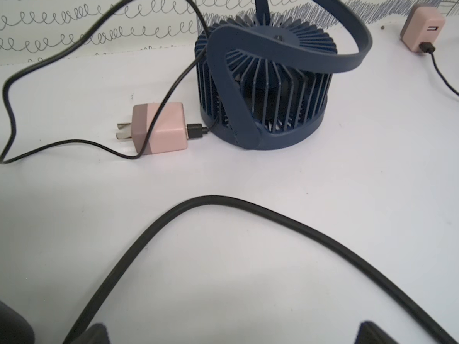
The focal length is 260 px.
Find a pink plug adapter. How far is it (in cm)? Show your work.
Pixel: (424, 22)
Edge pixels: (405, 21), (437, 35)
Span in the image = sqrt((437 - 405)**2 + (35 - 21)**2) = 35 px
Real span ~ 4.5 cm
Depth = focal length * real span / span in the image = 260 * 4.5 / 35 = 33.4 cm
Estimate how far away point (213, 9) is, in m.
0.355
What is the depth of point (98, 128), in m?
0.260
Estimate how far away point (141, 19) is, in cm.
32.8
